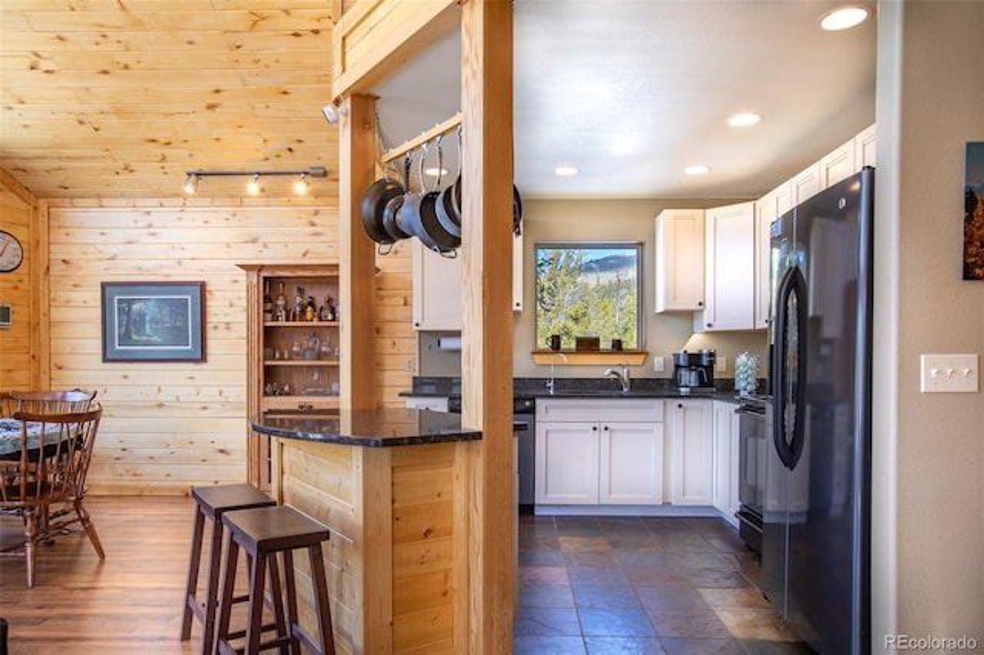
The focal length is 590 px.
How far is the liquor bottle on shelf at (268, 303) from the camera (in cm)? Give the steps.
Edge pixels: (267, 280), (268, 321)
True size: about 32.2 cm
Size in the image = sqrt((268 - 267)^2 + (321 - 280)^2) = 41 px
Distance from the camera = focal length * true size / size in the image = 590 * 32.2 / 41 = 463.4 cm
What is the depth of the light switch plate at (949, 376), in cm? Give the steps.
Edge pixels: (920, 373), (978, 373)
True size: about 18.3 cm
Size in the image = 978 - 920 = 58 px
Distance from the camera = focal length * true size / size in the image = 590 * 18.3 / 58 = 186.2 cm
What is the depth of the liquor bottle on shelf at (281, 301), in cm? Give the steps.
Edge pixels: (281, 281), (281, 321)
True size: about 32.4 cm
Size in the image = 321 - 281 = 40 px
Distance from the camera = focal length * true size / size in the image = 590 * 32.4 / 40 = 477.9 cm
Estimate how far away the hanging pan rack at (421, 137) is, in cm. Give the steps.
Edge pixels: (380, 162), (462, 117)
True size: about 35.8 cm
Size in the image = sqrt((462 - 380)^2 + (162 - 117)^2) = 94 px
Distance from the camera = focal length * true size / size in the image = 590 * 35.8 / 94 = 224.7 cm
